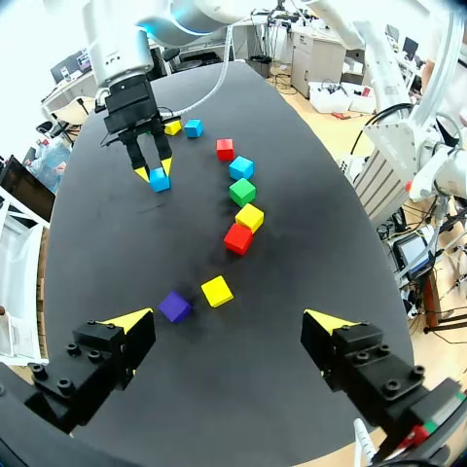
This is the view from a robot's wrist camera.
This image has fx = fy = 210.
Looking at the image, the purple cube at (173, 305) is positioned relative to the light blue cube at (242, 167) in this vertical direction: down.
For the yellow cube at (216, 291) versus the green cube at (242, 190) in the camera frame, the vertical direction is down.
